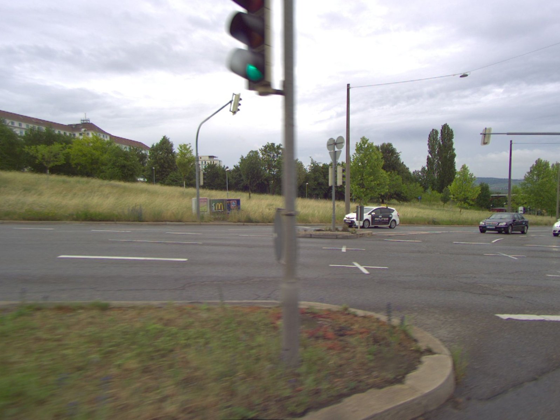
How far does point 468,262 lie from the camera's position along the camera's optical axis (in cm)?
973

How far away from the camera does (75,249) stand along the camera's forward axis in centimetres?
831

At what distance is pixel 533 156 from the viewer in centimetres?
7292

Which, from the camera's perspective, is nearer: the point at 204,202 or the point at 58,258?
the point at 58,258

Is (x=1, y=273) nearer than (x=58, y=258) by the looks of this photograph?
Yes

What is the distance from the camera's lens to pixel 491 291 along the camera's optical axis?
6.62 meters

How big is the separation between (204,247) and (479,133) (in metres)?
20.1

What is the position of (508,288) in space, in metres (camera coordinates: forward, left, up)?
(6.85, -4.36, -1.45)

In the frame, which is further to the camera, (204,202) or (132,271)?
(204,202)

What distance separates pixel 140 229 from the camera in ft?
44.6

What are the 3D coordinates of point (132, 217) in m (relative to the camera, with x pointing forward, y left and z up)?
(18.83, 8.27, -0.39)

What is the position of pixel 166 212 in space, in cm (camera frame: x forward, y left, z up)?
(2046, 687, -15)

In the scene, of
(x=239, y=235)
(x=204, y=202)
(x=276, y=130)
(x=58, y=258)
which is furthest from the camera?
(x=204, y=202)

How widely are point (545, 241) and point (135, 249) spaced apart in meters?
17.6

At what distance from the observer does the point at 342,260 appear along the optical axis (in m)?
8.89

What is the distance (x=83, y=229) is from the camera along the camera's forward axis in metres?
12.8

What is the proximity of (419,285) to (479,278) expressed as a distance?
76.4 inches

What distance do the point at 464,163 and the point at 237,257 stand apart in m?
49.0

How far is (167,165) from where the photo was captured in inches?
2975

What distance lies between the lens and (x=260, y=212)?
23.8 m

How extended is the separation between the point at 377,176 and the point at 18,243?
31.5m

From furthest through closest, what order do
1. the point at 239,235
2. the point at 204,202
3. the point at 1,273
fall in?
the point at 204,202
the point at 239,235
the point at 1,273

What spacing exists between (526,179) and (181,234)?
267ft
